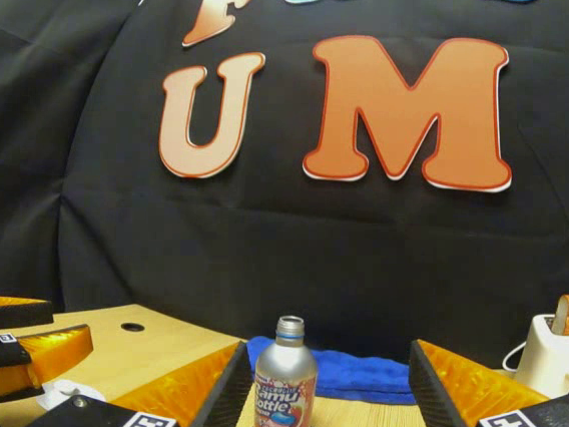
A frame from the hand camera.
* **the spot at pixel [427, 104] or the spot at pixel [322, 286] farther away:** the spot at pixel [322, 286]
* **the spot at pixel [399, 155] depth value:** 50 cm
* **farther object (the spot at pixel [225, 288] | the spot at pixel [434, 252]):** the spot at pixel [225, 288]
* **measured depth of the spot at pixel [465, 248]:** 47 cm
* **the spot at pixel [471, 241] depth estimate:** 46 cm
